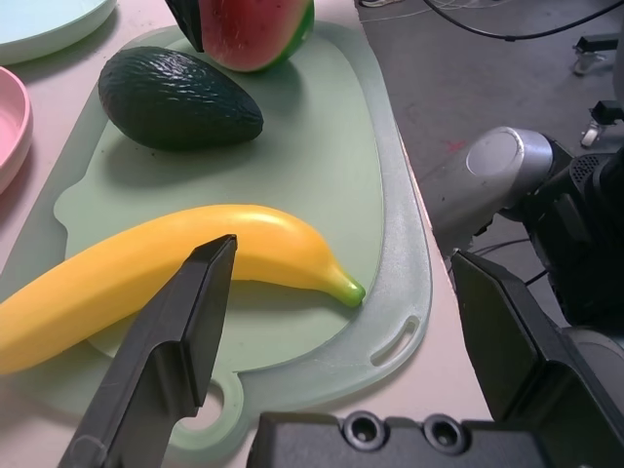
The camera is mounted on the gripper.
what is distance of the avocado located at (180, 97) to the camera
Report lengths in millimetres. Reply in plain English. Answer: About 218mm from the camera.
Does the point at (596, 297) lie farther from the camera than the point at (25, 262)? Answer: yes
For the point at (34, 264) and the point at (297, 136), which is farther from the camera? Reply in plain English. Answer: I'd go with the point at (297, 136).
what is distance between the point at (588, 312) and the avocado located at (180, 97)
Report lengths in millimetres. Reply in plain English. Answer: Estimated: 383mm.
Not the pixel distance, the real one: how far is the point at (25, 262) from the point at (206, 65)? Report lengths in millimetres. Reply in plain English. Answer: Just about 150mm.
Camera-to-point at (206, 65) range? Report lengths in millimetres. Reply in plain English. Answer: Around 232mm.
